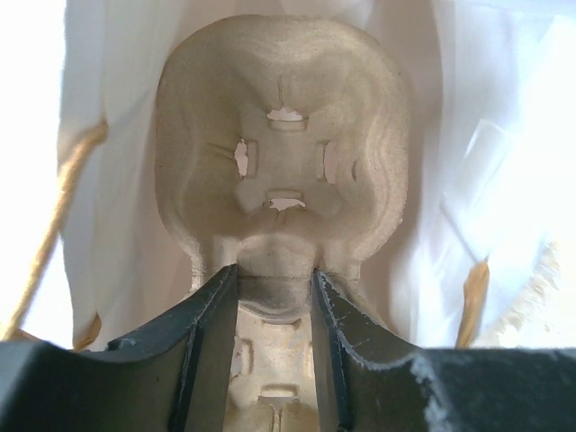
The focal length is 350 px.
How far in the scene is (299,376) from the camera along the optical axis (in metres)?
0.168

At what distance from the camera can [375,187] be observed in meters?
0.144

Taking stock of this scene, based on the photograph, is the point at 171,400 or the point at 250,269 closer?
the point at 171,400

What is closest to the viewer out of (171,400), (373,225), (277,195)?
(171,400)

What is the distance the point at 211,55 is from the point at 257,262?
8.5 centimetres

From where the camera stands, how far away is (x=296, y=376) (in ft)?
0.550

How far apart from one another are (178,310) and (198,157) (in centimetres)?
7.2

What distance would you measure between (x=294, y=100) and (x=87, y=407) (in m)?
0.135

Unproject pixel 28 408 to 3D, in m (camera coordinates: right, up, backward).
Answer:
(-0.026, -0.018, -0.034)

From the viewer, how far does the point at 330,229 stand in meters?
0.149

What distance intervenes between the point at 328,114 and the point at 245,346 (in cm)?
11.2

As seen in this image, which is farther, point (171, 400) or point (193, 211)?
point (193, 211)

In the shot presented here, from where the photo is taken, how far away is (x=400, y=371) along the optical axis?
0.041 meters

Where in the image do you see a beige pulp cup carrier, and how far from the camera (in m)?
[283,135], 0.159 m

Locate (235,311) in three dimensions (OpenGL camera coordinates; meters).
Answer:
(-0.022, -0.035, -0.132)

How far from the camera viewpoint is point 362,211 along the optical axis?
0.488 ft

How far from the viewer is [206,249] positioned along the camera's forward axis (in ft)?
0.477

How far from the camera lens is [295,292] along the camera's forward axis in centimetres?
14.7
